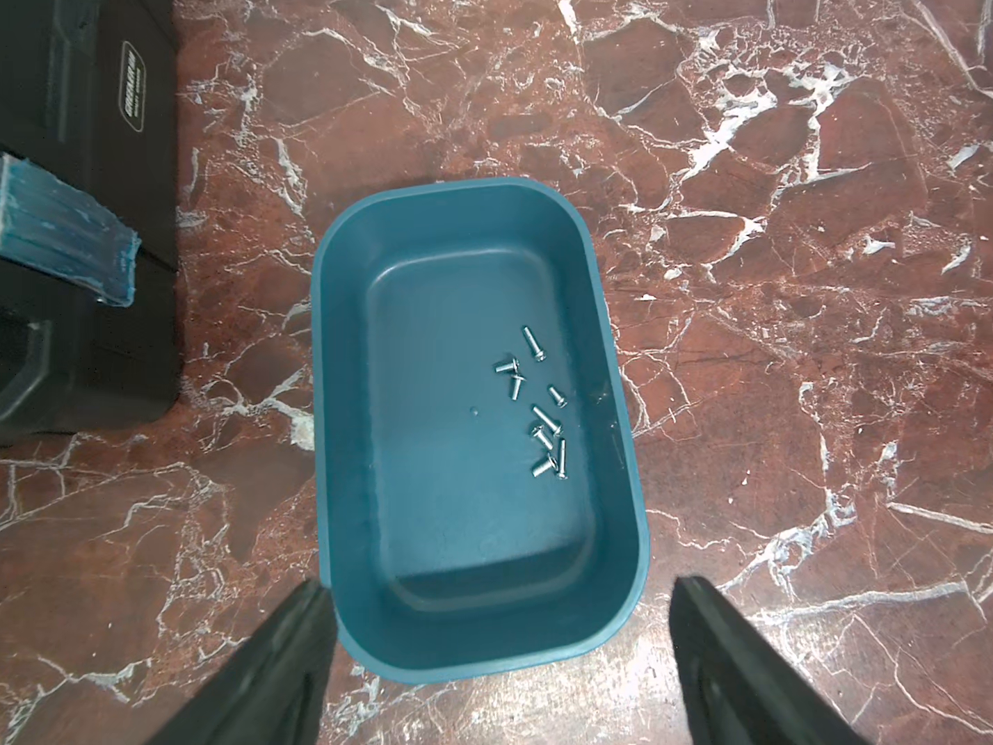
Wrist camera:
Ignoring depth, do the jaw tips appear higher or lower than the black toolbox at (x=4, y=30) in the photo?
lower

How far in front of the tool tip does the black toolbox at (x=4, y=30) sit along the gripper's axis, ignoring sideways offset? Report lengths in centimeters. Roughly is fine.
20

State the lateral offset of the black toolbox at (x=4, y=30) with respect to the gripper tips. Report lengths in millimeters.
left 237

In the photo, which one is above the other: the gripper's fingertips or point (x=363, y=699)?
the gripper's fingertips

